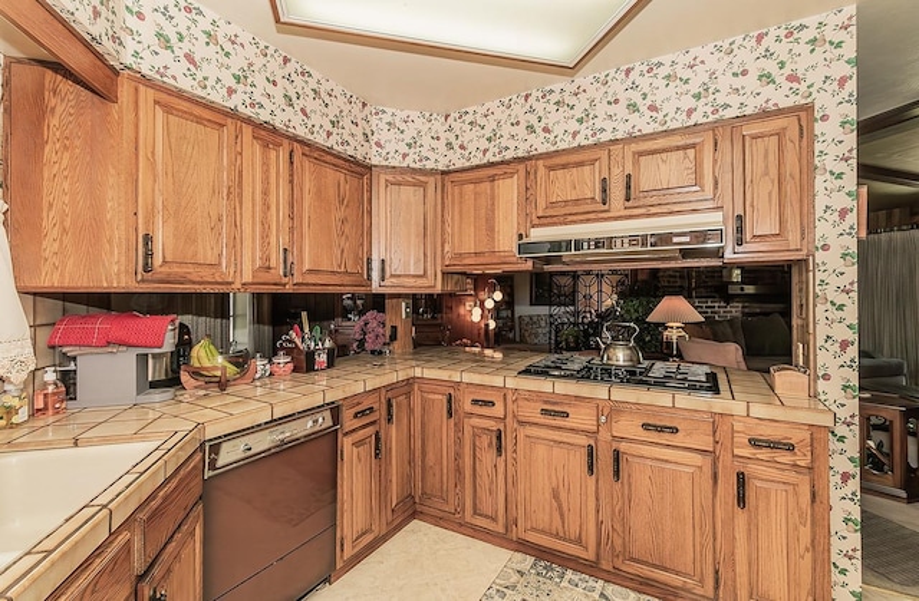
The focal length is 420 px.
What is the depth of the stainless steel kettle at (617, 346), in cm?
238.3
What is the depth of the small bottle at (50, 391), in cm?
151.1
